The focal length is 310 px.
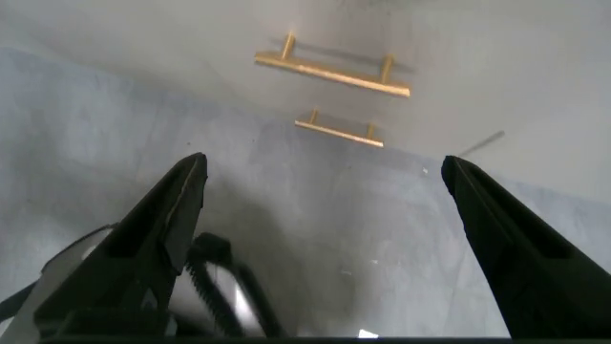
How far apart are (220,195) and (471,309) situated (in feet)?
1.93

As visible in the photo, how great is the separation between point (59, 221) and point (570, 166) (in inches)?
41.77

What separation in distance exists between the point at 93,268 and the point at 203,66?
449mm

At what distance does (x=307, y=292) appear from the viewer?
0.68 meters

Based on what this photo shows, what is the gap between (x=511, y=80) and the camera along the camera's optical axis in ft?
0.89

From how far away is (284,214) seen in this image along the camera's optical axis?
27.66 inches

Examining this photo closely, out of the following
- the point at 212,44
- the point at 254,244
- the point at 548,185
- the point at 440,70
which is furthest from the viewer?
the point at 254,244

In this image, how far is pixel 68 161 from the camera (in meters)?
0.81

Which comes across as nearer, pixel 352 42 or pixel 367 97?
pixel 352 42

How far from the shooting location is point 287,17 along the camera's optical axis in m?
0.28

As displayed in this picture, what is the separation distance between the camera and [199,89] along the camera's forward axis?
0.62 metres

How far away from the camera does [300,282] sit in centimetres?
68.3

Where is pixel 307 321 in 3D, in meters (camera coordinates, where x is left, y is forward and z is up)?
(-0.010, 0.672, -0.331)

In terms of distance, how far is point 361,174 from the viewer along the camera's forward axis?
69.3 cm

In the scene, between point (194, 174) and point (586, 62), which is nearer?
point (194, 174)

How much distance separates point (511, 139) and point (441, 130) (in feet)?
0.28

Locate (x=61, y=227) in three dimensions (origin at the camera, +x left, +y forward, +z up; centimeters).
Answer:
(61.3, 78.2, -14.9)

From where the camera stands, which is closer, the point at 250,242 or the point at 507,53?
the point at 507,53

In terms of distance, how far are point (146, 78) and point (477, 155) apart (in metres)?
0.66

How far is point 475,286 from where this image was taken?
0.62m

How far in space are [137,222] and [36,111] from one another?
1.03 metres

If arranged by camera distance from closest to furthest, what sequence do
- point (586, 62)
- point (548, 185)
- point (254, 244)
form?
1. point (586, 62)
2. point (548, 185)
3. point (254, 244)

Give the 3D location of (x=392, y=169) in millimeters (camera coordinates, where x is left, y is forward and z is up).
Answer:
(-197, 685, -1)
